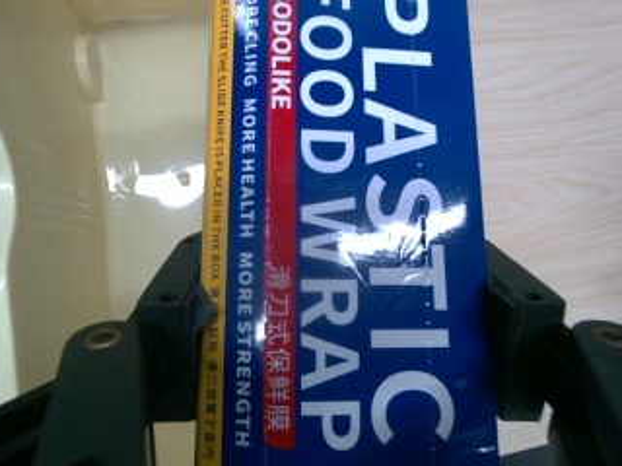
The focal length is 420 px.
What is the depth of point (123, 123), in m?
0.353
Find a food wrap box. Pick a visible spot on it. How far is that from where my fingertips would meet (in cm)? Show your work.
Where the fingertips would meet: at (323, 261), depth ≈ 11.4 cm
Food wrap box: at (346, 364), depth ≈ 7.8 cm
Ahead = object depth − fingertip depth = 7.8 − 11.4 = -3.6 cm
Right of the fingertips ≈ 0.1 cm
Down from the fingertips ≈ 1.7 cm
Distance = √(ahead² + right² + down²) = √((-3.6)² + 0.1² + 1.7²) = 4.0 cm
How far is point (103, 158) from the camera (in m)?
0.348
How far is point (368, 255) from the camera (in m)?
0.082
